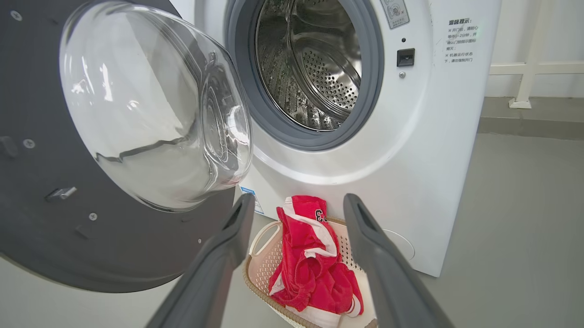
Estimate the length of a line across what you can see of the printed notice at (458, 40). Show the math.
Actual size ≈ 3.2 cm
Opposite edges: (447, 39), (476, 42)
Size in pixels = sqrt((476 - 447)^2 + (42 - 39)^2) = 29 px
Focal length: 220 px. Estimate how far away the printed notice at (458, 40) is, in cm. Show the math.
Depth = focal length * actual size / size in pixels = 220 * 3.2 / 29 = 24.3 cm
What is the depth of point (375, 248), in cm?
7.4
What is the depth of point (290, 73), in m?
0.83
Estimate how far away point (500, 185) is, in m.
0.71
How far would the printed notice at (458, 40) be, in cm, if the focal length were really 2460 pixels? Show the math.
Depth = focal length * actual size / size in pixels = 2460 * 3.2 / 29 = 271.4 cm
